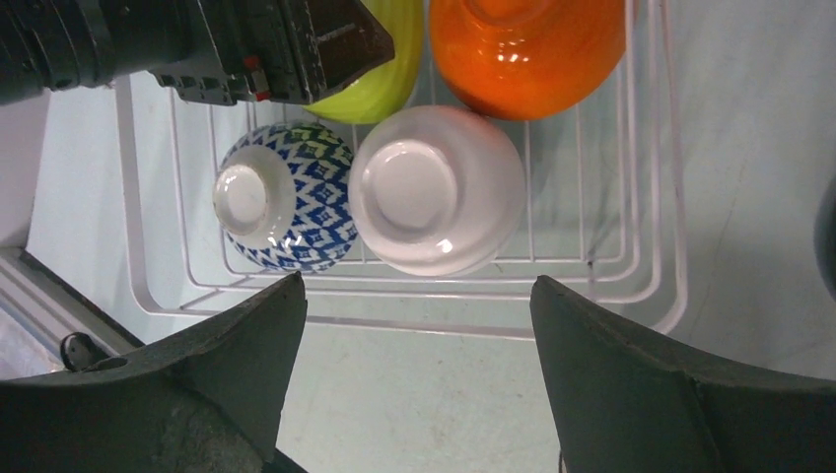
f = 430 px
[request] What lateral offset do the fingertips have to make up to be aligned with the rack seen at (599, 238)?
[reply] 114 millimeters to the right
[request] Align with the white bowl seen at (437, 181): left or right?
[reply] Right
[request] How far should the hand move laterally to line up with the blue-and-white bowl seen at (280, 197)?
[reply] 88 millimeters to the left
[request] how much further does the gripper need to advance to be level with the blue-and-white bowl seen at (280, 197)
[reply] ~108 millimeters
